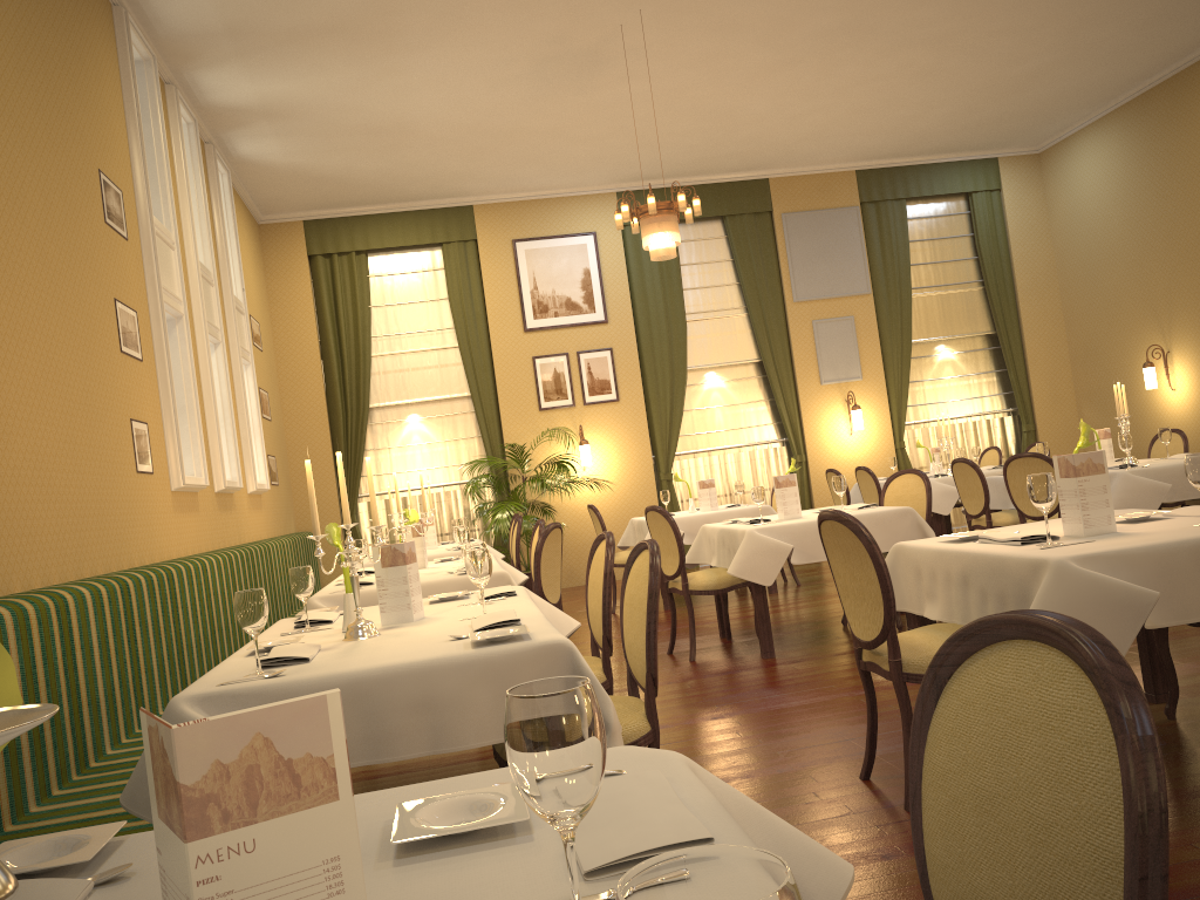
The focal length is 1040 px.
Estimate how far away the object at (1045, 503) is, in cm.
334.0
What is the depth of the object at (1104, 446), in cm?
773.1
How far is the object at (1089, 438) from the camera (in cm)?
766.3
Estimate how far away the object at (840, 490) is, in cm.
630.0
